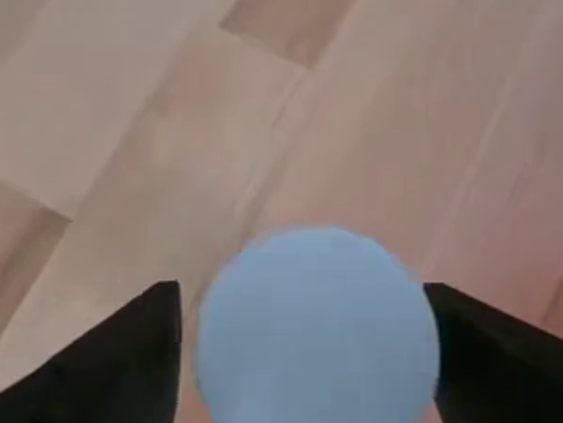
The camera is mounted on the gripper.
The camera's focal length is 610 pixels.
Query: Is the camera more than 7.5 inches away from the round white cap at x=318, y=345? (yes/no)
Result: no
Query: camera to the point at x=30, y=96 longer than camera to the point at x=440, y=320? (yes/no)
Result: yes
Query: Which is the far one, the point at x=534, y=234 or the point at x=324, y=390? Tell me briefly.
Result: the point at x=534, y=234
Query: Need depth of the point at x=444, y=53 from the camera. No need to be exact. Answer in a sentence.
Result: It's 7 inches away.
Query: From this vantage point, how far off is the point at x=90, y=77? No need to be exact. Answer in a sentence.
Result: The point at x=90, y=77 sits about 7 inches away.
